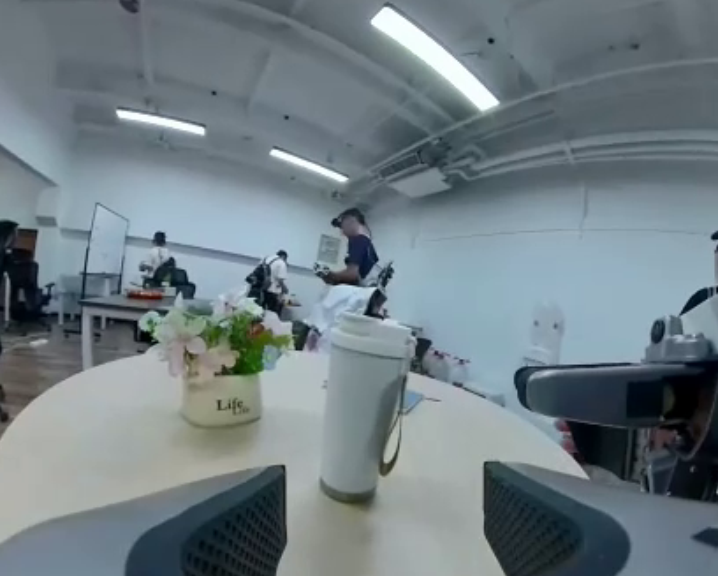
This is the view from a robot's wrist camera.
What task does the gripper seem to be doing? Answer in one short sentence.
It seems to be reaching with open jaws to grasp the white tumbler on the table.
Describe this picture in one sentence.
A white tumbler and a small pot of flowers stand on a pale round table in front of a gripper's jaws, with several people in a large white room behind.
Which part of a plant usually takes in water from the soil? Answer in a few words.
The roots.
Which is closer to the camera if you compare the spot at 212,166 and the cup at pixel 361,411?
the cup at pixel 361,411
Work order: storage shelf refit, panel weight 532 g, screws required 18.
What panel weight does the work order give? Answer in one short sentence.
The work order gives a panel weight of 532 g.
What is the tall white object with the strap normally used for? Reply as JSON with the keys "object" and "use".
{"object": "tumbler", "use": "holding and carrying drinks"}
If you measured straight from the cup at pixel 361,411 to the spot at 324,383 with a ruler, what would you get?
1.4 ft
